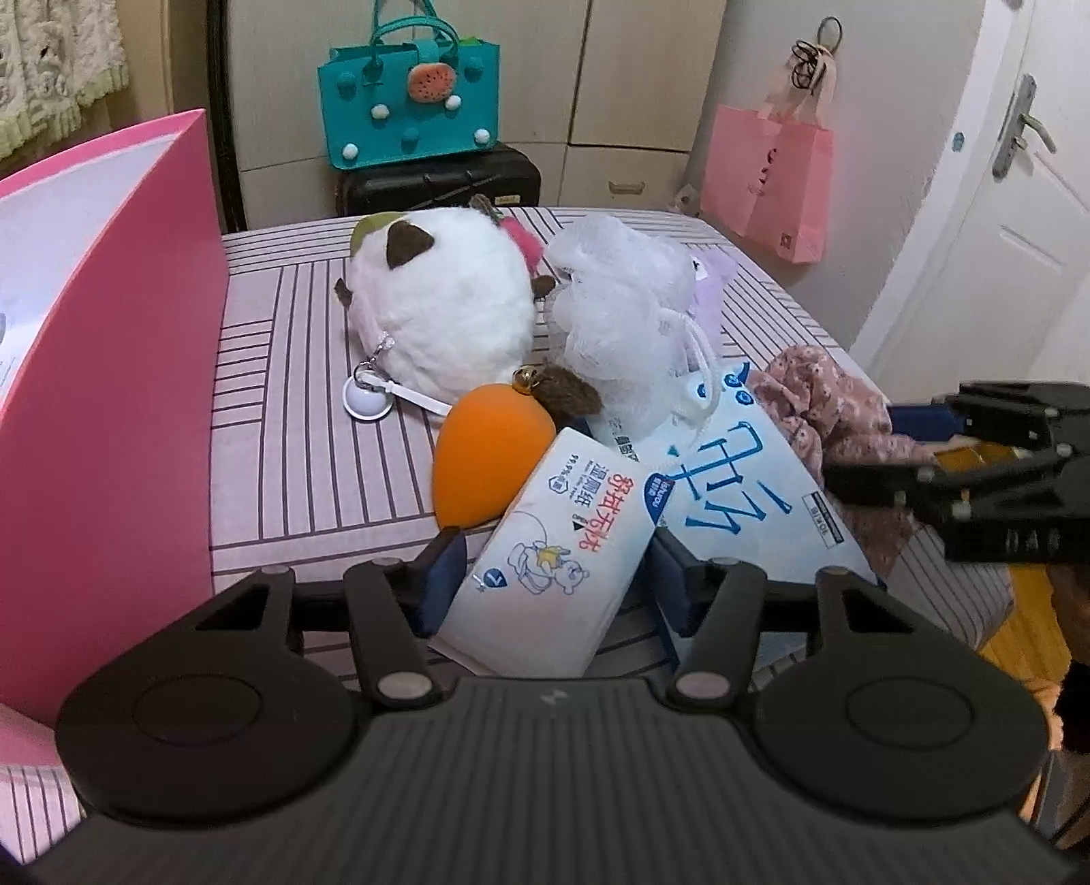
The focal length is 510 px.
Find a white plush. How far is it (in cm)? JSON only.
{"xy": [456, 312], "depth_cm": 17.1}
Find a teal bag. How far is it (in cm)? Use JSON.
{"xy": [414, 99], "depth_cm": 65.1}
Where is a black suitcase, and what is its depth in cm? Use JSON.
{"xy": [501, 173], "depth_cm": 77.3}
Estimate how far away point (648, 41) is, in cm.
84.1
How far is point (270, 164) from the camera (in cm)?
75.8
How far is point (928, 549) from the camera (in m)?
0.183
